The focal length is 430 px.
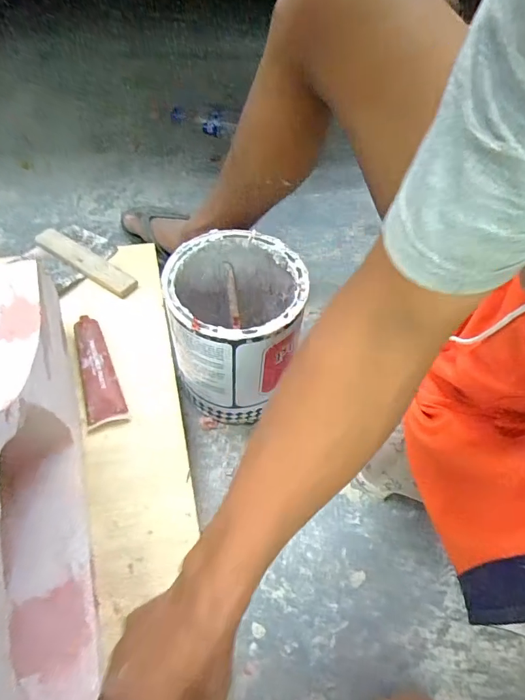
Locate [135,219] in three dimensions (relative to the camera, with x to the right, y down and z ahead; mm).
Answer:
(-234, -240, 800)

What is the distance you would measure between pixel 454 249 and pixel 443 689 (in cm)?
48.8

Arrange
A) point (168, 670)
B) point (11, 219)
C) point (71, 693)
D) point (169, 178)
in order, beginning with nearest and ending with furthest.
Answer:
point (168, 670) < point (71, 693) < point (11, 219) < point (169, 178)

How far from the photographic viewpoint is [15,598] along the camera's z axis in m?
0.425

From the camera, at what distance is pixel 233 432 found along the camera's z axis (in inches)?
24.00

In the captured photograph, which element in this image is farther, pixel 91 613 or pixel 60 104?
pixel 60 104

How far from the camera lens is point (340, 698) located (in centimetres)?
44.5

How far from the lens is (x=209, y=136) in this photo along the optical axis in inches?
42.06

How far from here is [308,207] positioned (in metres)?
0.942

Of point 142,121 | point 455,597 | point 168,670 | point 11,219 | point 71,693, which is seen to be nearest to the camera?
point 168,670

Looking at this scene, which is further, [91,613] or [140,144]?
[140,144]

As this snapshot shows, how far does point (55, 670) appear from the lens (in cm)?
39.7

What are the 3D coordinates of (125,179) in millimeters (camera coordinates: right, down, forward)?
(-302, -375, 953)

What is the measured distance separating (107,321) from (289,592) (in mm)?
444

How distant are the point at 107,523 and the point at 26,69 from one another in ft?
3.748

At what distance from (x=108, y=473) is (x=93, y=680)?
0.203 meters

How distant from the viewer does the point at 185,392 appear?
2.047 feet

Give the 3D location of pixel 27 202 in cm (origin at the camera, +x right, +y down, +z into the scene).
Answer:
(-47.4, -29.8, 87.5)

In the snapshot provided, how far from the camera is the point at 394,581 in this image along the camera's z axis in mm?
517

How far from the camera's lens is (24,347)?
430 millimetres

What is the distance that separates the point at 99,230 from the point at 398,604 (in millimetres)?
800

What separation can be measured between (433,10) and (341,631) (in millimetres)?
646

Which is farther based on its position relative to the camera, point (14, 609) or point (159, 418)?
point (159, 418)
